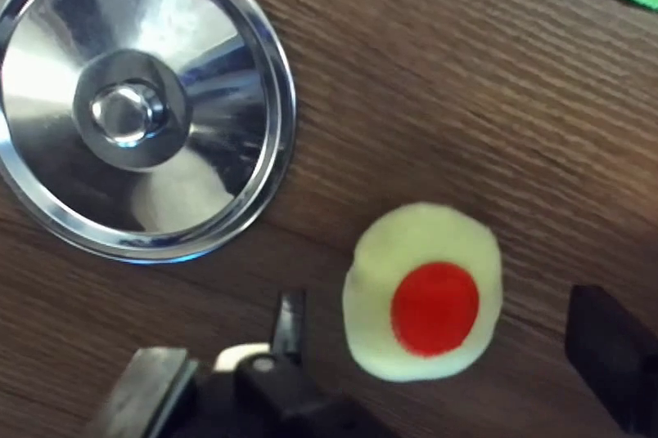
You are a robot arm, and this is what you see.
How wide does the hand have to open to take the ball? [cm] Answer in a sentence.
The ball is roughly 4.9 cm across.

